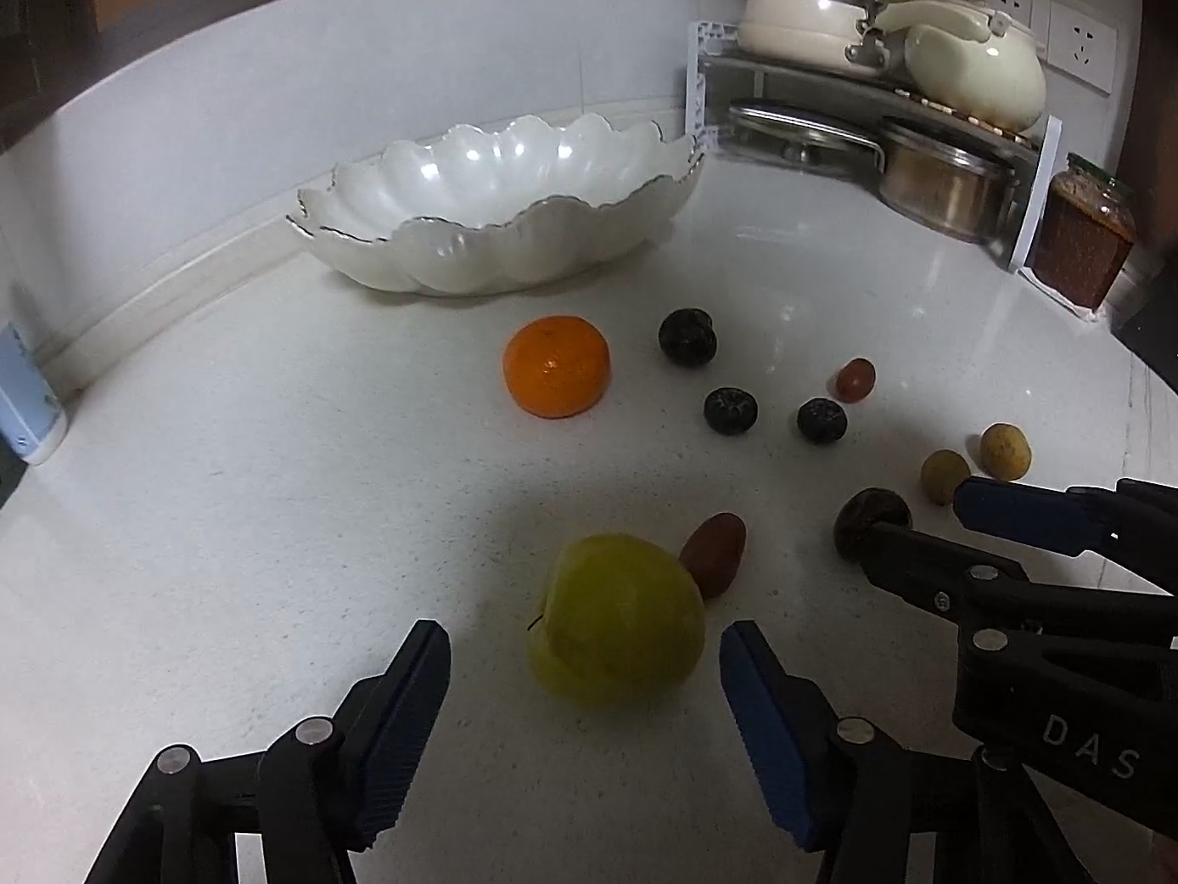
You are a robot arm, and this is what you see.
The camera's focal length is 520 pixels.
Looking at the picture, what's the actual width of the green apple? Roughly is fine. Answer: 42mm
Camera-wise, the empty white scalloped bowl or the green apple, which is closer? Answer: the green apple
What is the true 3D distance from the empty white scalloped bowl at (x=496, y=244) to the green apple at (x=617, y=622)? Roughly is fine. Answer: 196mm
